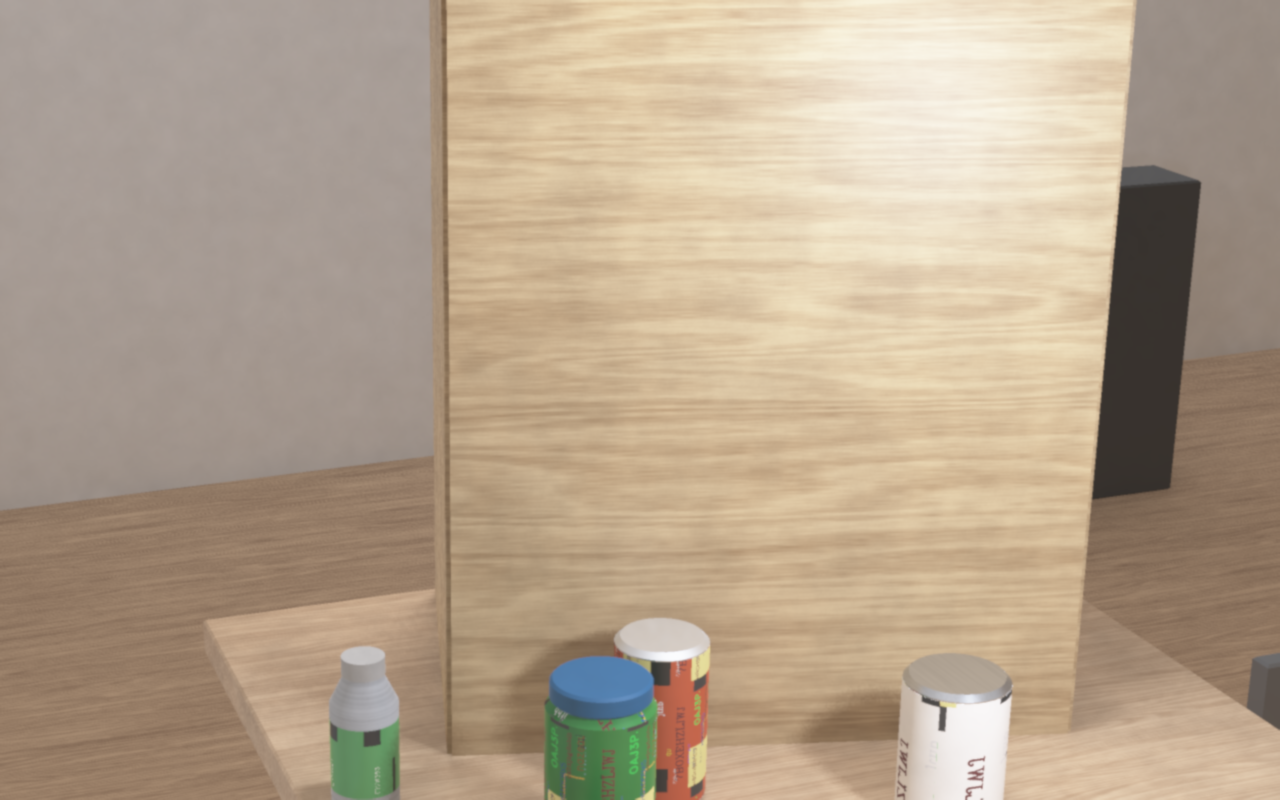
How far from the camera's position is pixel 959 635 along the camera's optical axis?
1.59m

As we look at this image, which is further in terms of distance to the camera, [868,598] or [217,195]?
[217,195]

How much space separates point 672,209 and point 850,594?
0.32 metres

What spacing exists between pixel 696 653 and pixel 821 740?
0.19 meters

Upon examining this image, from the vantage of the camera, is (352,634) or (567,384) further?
(352,634)

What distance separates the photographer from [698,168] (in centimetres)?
146.3

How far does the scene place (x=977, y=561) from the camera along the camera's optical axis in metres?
1.58

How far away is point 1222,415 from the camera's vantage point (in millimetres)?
4652

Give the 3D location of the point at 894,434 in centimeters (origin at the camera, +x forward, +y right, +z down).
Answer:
(154.0, 18.1, 2.4)

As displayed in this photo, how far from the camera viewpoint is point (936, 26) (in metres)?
1.45

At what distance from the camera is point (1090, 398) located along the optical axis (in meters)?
1.55

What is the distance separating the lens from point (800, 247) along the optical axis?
4.884 ft

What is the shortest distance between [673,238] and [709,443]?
0.15m

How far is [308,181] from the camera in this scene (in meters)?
4.03

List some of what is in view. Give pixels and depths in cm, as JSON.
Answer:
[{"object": "jar", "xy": [600, 731], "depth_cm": 138.1}]

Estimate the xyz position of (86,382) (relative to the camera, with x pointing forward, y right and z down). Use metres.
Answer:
(3.970, -1.013, -0.032)

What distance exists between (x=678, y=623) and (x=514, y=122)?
1.195ft

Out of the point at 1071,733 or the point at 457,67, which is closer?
the point at 457,67
